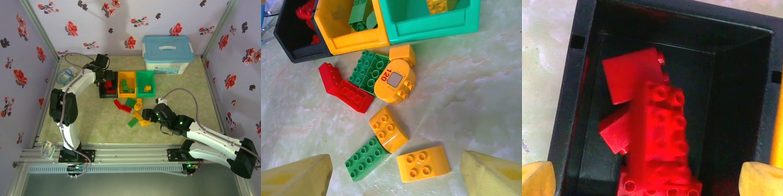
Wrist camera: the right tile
1. I want to know how far the black bin @ (571, 88) is from the camera. I need it in mm.
126
2. Which of these is closer to the viewer: point (630, 70) or point (672, 48)?
point (630, 70)
3. Can you tell how far the long red brick @ (659, 132) is from the camera in mm?
162
4. which one closer to camera, point (758, 10) or point (773, 192)?
point (773, 192)
5. Going by depth from the camera, is point (632, 65) the nearer one relative to point (766, 128)? (yes/no)
No
6. What is the depth value of point (593, 81) in mm?
197
